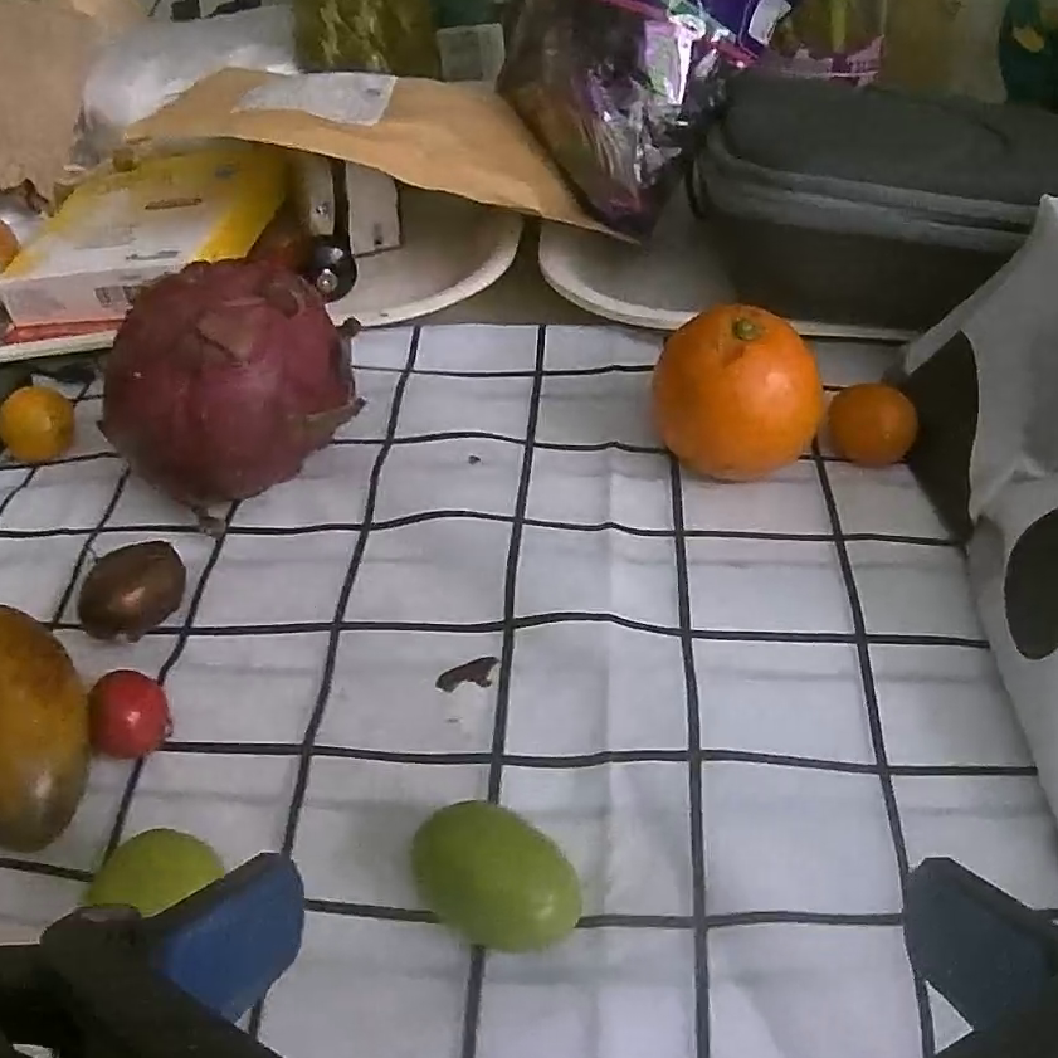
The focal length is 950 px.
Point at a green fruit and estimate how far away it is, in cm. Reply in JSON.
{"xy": [498, 876], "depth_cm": 18.1}
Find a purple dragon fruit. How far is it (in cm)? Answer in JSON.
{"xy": [224, 398], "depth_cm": 24.1}
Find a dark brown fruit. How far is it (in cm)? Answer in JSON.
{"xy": [133, 586], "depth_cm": 23.4}
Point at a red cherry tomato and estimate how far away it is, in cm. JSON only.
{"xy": [130, 712], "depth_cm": 21.3}
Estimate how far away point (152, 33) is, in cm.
40.4
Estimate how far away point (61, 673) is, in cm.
20.3
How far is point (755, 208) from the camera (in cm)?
28.8
